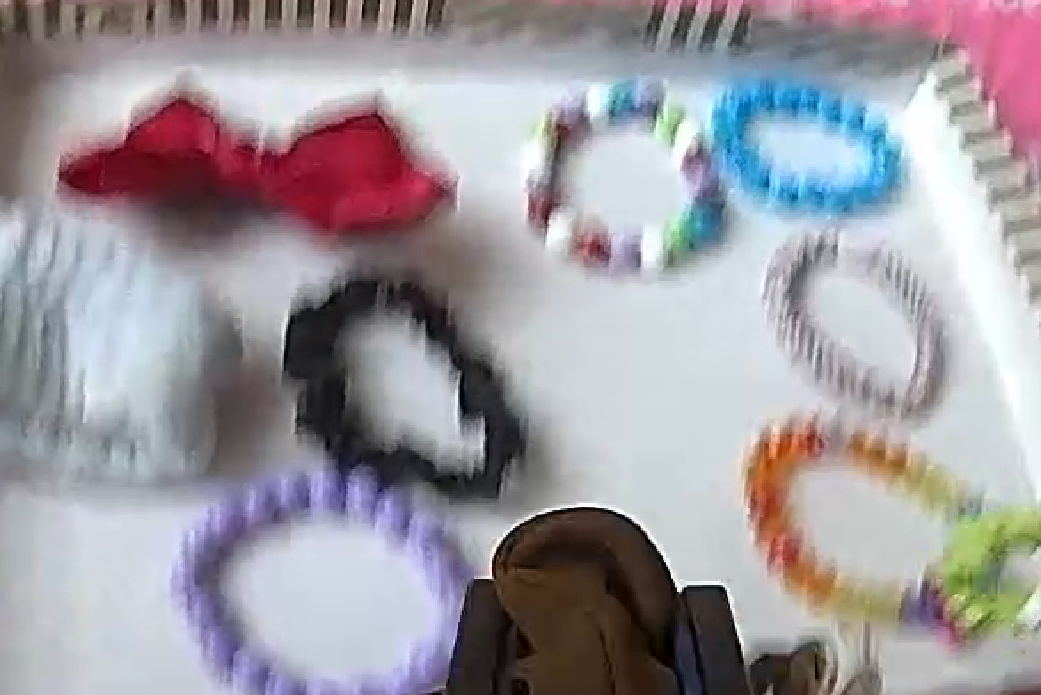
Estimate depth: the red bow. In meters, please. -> 0.287 m
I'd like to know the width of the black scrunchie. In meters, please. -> 0.067 m
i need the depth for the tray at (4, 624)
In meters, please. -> 0.231 m
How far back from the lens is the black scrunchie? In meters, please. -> 0.278 m
